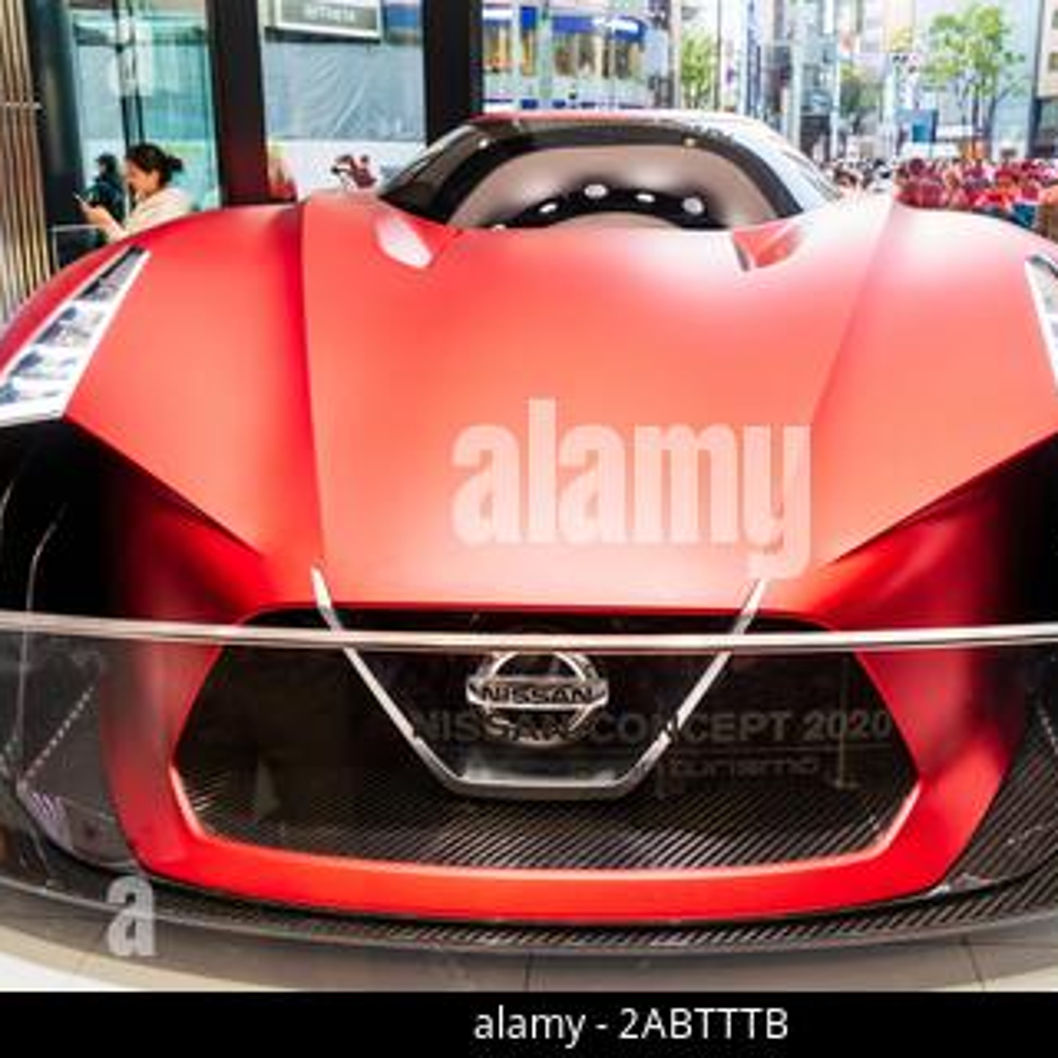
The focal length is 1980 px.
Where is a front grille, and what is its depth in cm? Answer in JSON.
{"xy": [686, 814], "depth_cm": 313.5}
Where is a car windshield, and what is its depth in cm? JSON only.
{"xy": [610, 176], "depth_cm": 482.8}
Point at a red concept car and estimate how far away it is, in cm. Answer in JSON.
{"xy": [567, 520], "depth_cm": 310.9}
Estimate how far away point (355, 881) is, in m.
3.06
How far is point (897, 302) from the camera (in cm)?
358.9
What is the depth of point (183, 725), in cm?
311.5
